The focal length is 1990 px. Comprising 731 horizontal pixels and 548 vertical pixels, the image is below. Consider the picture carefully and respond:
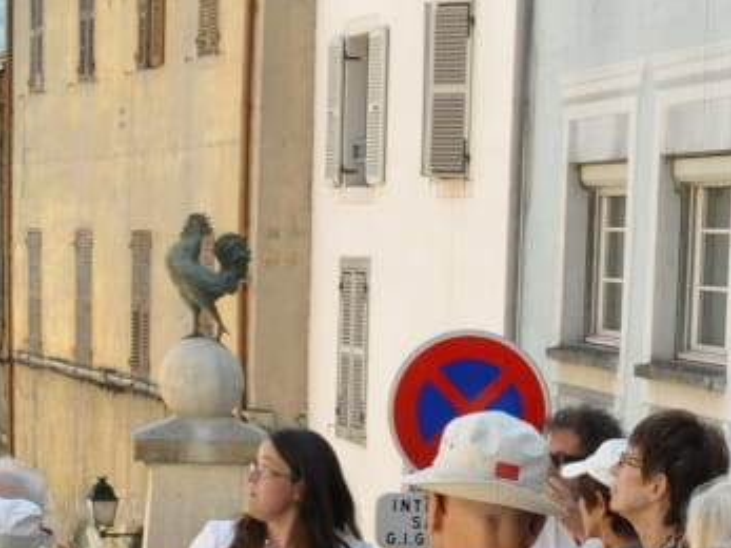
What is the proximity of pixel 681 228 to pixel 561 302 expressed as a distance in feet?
5.78

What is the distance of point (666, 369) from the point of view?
11.1m

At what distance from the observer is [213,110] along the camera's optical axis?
798 inches

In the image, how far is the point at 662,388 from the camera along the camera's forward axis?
11209mm

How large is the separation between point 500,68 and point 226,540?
917 cm

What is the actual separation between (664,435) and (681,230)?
6.17 metres

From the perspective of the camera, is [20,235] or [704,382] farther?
[20,235]

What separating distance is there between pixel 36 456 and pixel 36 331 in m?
1.72

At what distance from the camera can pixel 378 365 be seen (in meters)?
16.8

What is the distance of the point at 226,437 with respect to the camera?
9852 millimetres

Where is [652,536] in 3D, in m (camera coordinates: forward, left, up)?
(5.33, -0.76, -0.70)

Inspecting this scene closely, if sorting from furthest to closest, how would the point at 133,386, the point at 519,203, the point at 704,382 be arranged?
1. the point at 133,386
2. the point at 519,203
3. the point at 704,382

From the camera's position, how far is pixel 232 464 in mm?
9827

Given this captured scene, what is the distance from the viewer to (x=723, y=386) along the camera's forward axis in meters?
10.4

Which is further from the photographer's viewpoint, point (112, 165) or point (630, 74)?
point (112, 165)

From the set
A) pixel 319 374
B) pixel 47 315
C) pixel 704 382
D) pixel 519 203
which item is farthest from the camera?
pixel 47 315

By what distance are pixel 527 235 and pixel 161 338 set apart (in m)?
8.85

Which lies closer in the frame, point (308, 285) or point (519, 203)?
point (519, 203)

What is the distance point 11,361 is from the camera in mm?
28298

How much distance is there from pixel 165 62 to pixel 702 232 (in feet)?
38.5

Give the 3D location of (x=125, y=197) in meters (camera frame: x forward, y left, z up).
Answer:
(23.44, 2.84, 0.91)

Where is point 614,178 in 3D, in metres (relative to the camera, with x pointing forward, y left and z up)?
(12.42, -1.53, 0.59)

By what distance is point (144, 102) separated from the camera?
2276cm
